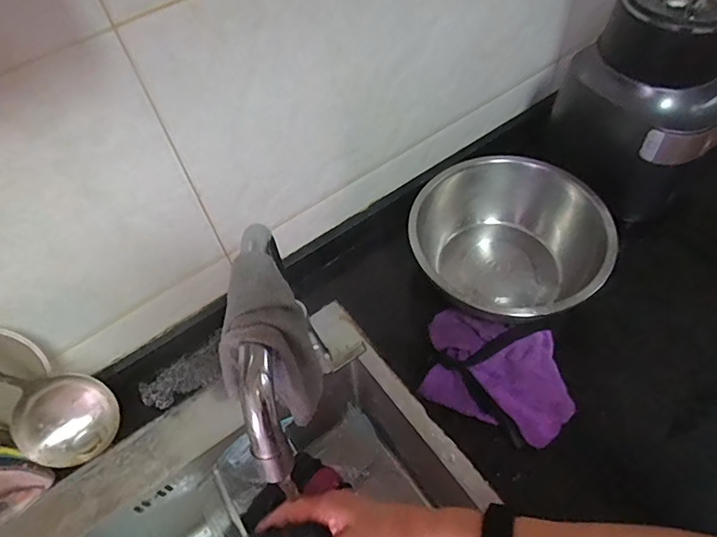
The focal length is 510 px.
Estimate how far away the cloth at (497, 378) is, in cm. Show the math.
Edge pixels: (424, 377), (575, 410)
Actual size ≈ 18.9 cm
Size in pixels = √((575 − 424)² + (410 − 377)²) = 155 px
Depth = focal length × actual size / size in pixels = 510 × 18.9 / 155 = 62.2 cm
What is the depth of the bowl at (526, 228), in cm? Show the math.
Edge pixels: (407, 236), (617, 236)
Actual size ≈ 28.4 cm
Size in pixels = 617 − 407 = 210 px
Depth = focal length × actual size / size in pixels = 510 × 28.4 / 210 = 69.0 cm
